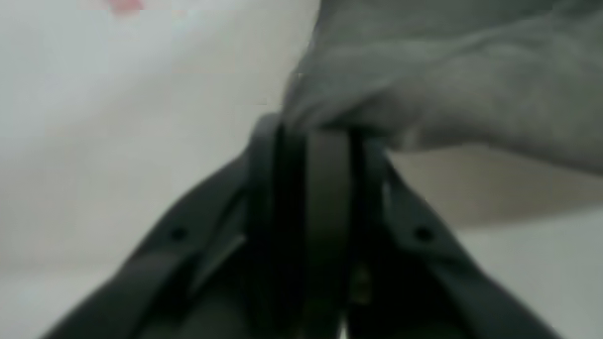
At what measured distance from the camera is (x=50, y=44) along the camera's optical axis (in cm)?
34.5

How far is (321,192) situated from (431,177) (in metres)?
0.207

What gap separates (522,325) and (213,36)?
285 mm

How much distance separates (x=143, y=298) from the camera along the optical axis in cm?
7.2

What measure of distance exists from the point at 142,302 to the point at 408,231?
0.140 ft

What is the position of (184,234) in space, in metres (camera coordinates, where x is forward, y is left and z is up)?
(0.091, 0.020, -0.011)

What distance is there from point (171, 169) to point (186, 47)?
7.4 cm

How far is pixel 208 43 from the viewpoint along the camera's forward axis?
1.059 ft

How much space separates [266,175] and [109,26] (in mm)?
280

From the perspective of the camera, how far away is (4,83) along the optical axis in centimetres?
34.9

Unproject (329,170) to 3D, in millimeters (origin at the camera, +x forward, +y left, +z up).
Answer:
(96, -5, 0)

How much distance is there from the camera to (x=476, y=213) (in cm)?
28.6

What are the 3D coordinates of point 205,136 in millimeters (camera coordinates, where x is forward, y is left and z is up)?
(318, 56, 19)

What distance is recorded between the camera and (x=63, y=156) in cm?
33.5

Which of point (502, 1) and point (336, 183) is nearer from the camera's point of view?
point (336, 183)

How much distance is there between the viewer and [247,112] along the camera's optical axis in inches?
12.35

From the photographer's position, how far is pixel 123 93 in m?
0.331

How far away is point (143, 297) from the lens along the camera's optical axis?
0.236 feet

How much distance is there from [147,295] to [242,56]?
0.259 metres
